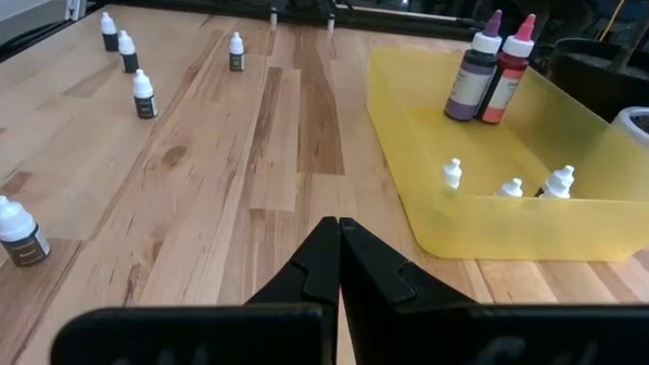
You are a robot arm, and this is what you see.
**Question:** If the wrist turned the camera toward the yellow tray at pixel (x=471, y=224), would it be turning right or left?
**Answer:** Right.

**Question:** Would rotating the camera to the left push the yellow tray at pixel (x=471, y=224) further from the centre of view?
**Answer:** Yes.

